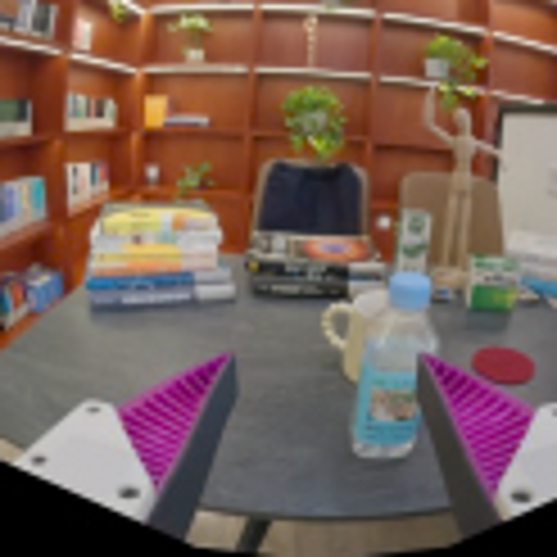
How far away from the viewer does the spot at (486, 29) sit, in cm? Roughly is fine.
199 cm

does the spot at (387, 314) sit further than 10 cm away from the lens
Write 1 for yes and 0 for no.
1

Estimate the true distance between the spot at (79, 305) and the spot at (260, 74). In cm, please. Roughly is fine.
239 cm

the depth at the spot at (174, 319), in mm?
548 mm

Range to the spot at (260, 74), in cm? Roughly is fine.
245 cm

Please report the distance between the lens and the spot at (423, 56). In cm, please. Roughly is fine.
227 cm

